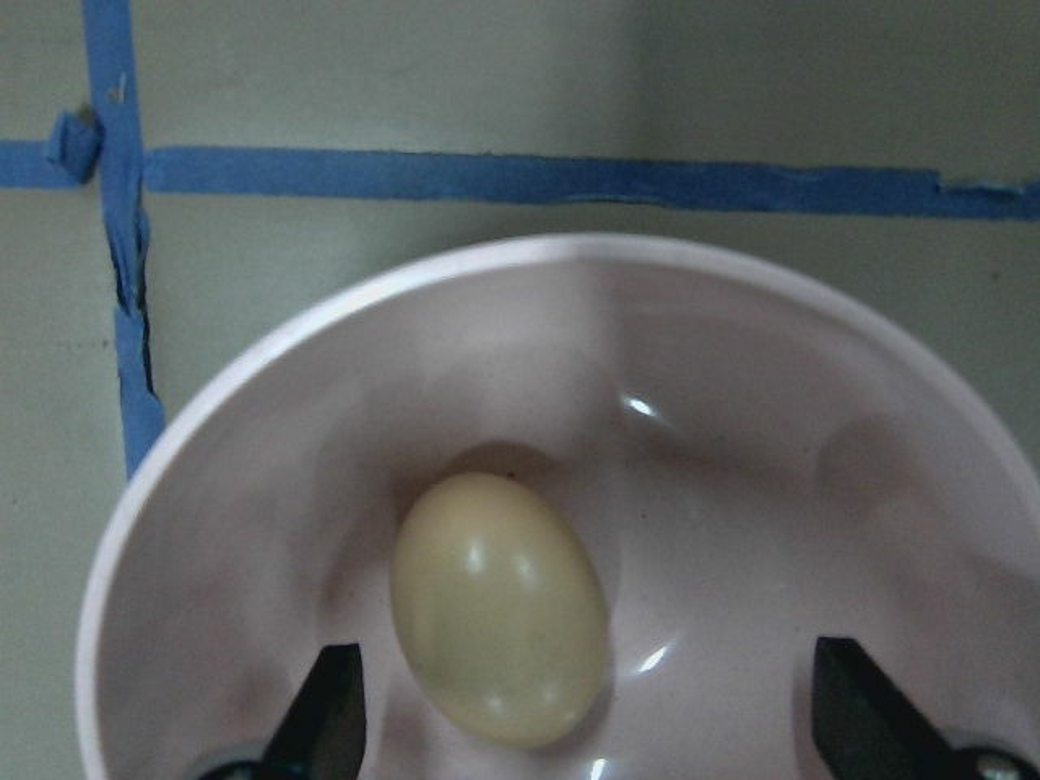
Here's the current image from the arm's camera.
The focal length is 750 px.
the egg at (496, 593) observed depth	6in
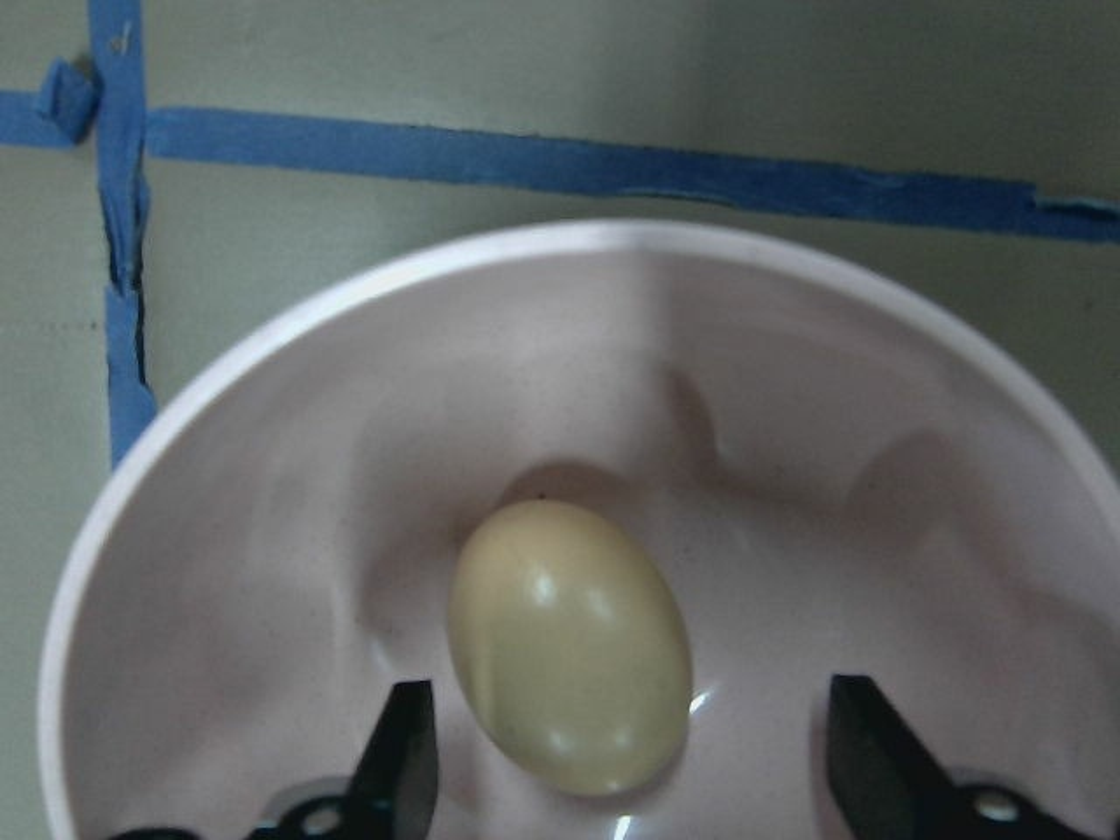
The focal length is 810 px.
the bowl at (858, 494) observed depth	6in
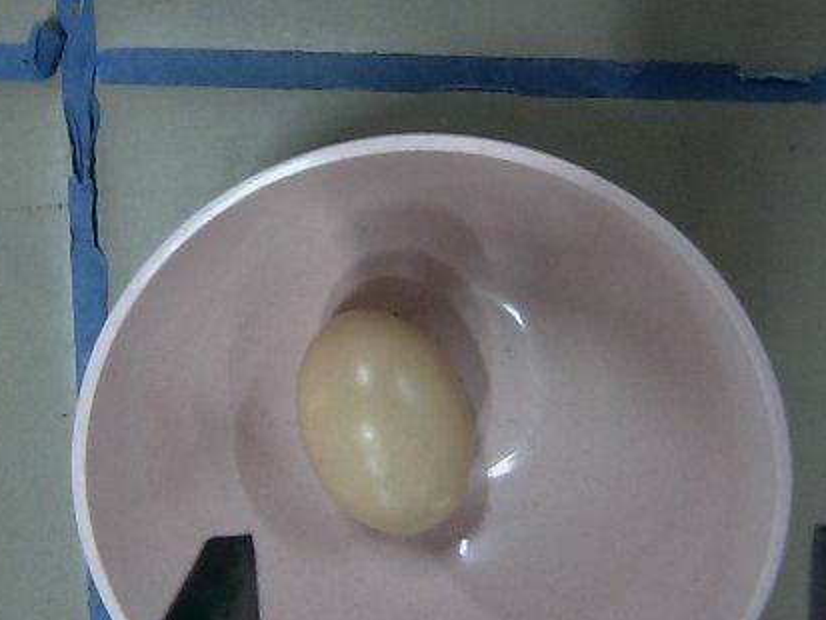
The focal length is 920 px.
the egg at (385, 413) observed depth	9in
